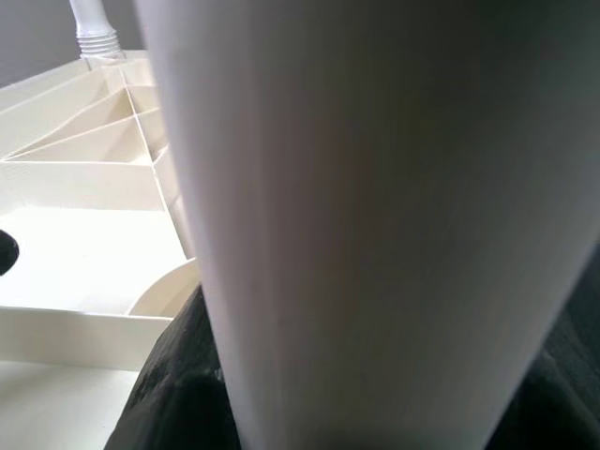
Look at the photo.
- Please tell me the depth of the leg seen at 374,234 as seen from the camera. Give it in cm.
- Approximately 5.0 centimeters.
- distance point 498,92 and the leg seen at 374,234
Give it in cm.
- Around 2.1 centimeters.
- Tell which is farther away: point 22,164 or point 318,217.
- It would be point 22,164.
